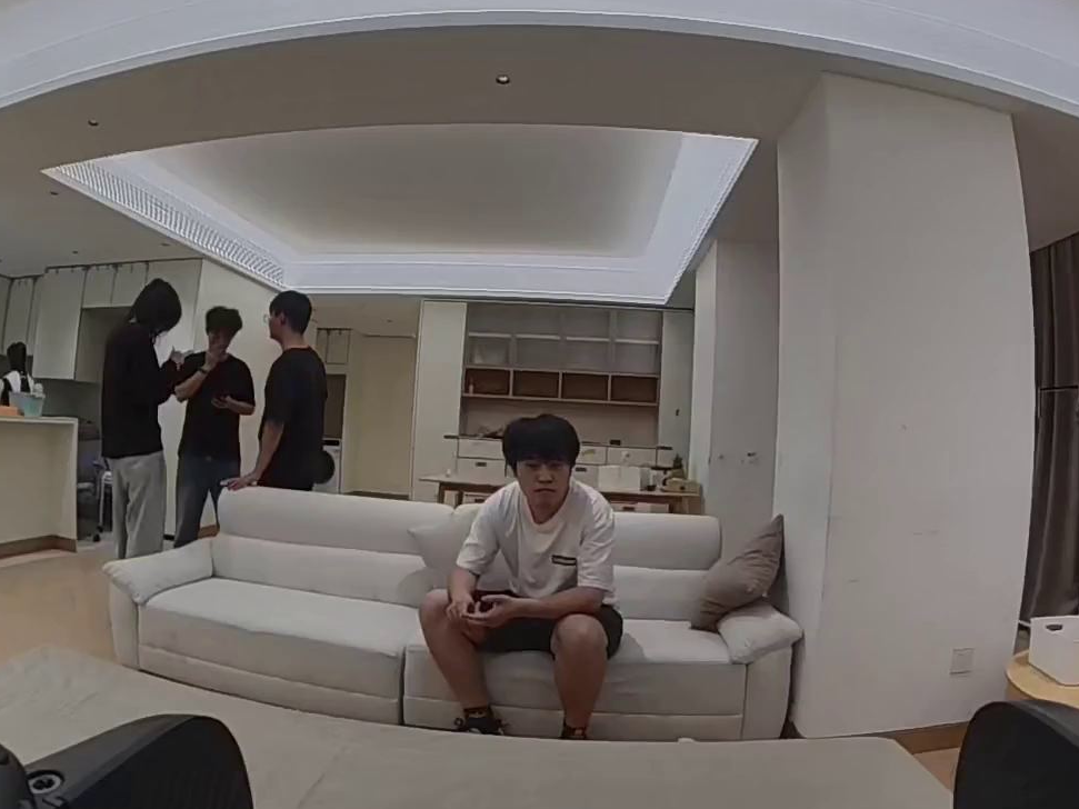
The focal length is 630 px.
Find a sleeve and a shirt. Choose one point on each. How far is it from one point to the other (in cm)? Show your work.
Sleeve: pixel (597, 549), depth ~ 187.6 cm
Shirt: pixel (522, 555), depth ~ 199.9 cm
Gap in the image plane ~ 24.3 cm
Depth gap = 199.9 - 187.6 = 12.3 cm
Total distance = sqrt(gap in the image plane**2 + depth gap**2) = sqrt(24.3**2 + 12.3**2) = 27.2 cm
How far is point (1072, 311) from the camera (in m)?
3.080
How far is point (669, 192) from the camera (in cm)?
405.6
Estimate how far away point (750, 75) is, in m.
2.014
